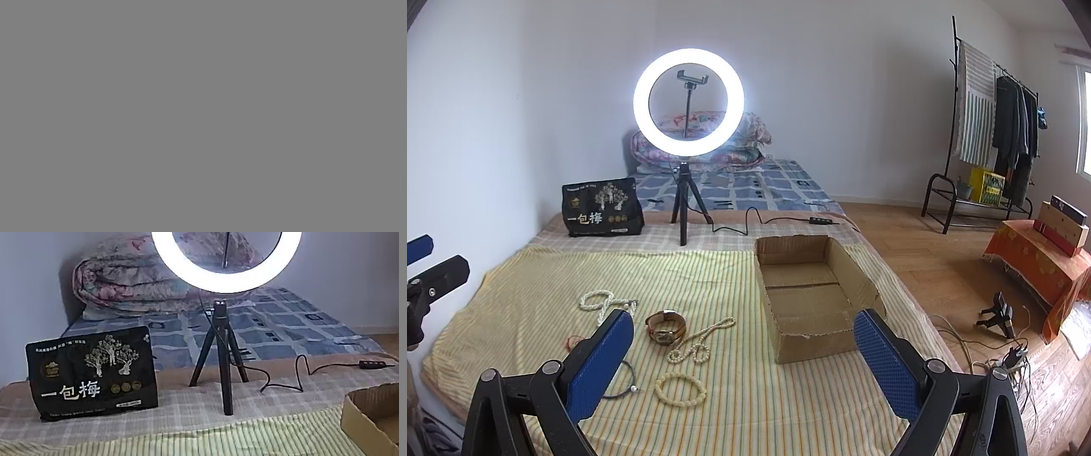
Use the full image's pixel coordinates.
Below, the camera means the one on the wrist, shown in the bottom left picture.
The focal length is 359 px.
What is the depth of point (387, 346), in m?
1.846
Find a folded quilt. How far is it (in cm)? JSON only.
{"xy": [138, 277], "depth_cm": 128.4}
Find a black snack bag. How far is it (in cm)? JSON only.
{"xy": [92, 380], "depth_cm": 62.6}
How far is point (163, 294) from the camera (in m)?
1.325
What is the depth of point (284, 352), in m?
0.930
